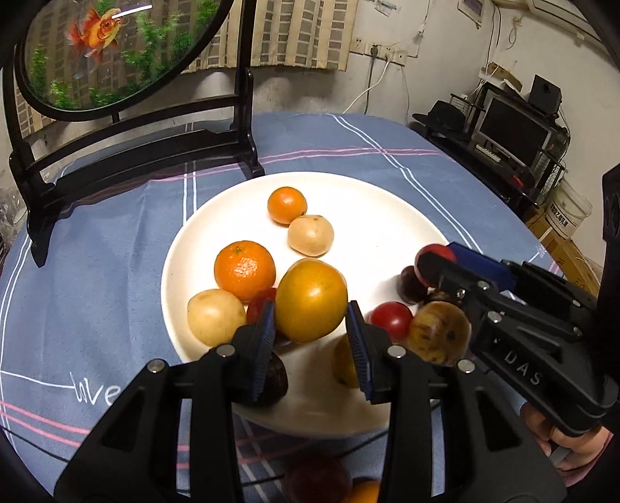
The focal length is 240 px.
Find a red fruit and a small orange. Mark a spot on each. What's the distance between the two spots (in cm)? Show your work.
Red fruit: at (392, 317), depth ≈ 15.1 cm
Small orange: at (287, 203), depth ≈ 22.1 cm
Offset in the image plane ≈ 11.8 cm
Depth offset = 22.1 - 15.1 = 7.0 cm
Straight-line distance = sqrt(offset in the image plane^2 + depth offset^2) = sqrt(11.8^2 + 7.0^2) = 13.7 cm
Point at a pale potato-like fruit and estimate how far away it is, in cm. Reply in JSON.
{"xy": [216, 313], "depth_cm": 13.0}
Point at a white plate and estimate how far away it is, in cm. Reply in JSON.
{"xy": [382, 233], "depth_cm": 24.4}
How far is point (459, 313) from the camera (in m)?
0.131
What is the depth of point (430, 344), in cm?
12.4
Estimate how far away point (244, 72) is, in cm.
22.7
